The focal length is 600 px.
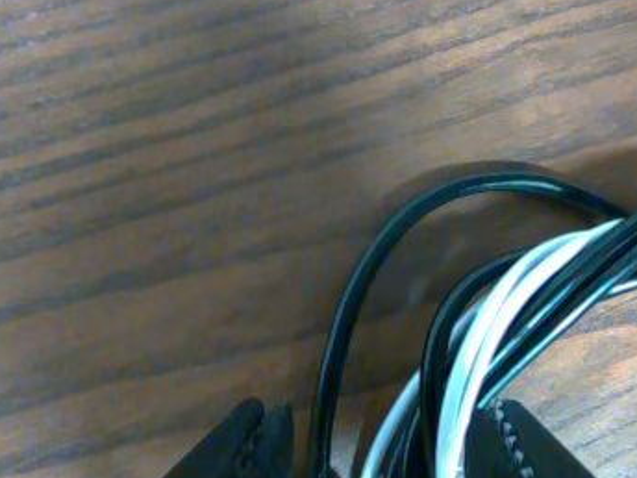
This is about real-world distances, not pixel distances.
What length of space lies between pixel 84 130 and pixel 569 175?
0.11 metres

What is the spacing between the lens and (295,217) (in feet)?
0.42

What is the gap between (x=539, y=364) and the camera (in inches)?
5.09

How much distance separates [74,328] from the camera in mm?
125

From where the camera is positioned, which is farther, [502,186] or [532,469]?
[502,186]

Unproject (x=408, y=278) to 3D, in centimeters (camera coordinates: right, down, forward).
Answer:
(2.0, 0.9, 12.9)

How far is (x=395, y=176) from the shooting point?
5.16 inches

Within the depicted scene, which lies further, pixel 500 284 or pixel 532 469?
pixel 500 284

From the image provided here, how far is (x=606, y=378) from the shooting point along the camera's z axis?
130mm

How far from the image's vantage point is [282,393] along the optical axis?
0.13 m

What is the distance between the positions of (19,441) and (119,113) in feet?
0.22

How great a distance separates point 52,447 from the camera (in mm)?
123

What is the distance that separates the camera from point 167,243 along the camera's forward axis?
0.13m

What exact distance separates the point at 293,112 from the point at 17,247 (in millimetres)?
62

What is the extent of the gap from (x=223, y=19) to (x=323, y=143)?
3.5 cm

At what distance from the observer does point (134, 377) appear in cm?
12.5

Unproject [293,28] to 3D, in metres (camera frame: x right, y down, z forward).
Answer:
(-0.005, -0.046, 0.133)

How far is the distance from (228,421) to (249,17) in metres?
0.09

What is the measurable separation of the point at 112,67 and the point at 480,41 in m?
0.08

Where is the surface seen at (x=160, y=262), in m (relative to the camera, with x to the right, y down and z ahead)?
(-0.032, 0.005, 0.127)
